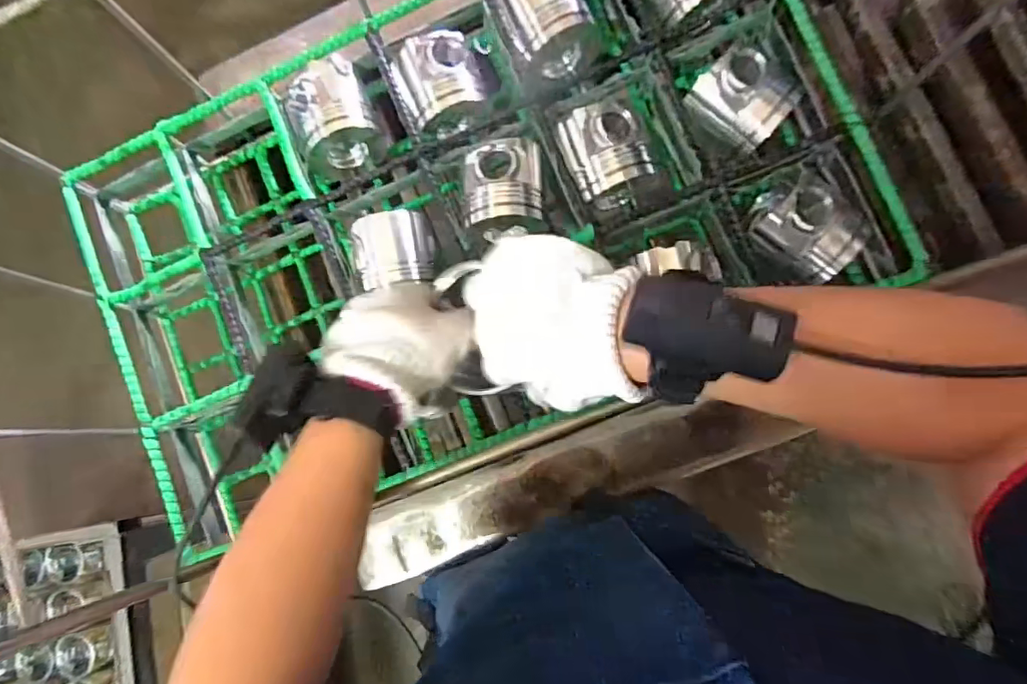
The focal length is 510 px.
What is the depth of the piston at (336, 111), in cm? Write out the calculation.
Edge pixels: (307, 65), (365, 174)
True size ≈ 14.6 cm
Apparent size = √((365 − 307)² + (174 − 65)²) = 123 px
Distance = focal length × true size ÷ apparent size = 510 × 14.6 ÷ 123 = 60.5 cm
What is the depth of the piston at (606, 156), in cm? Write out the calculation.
Edge pixels: (593, 102), (635, 209)
True size ≈ 12.4 cm
Apparent size = √((635 − 593)² + (209 − 102)²) = 115 px
Distance = focal length × true size ÷ apparent size = 510 × 12.4 ÷ 115 = 55.0 cm
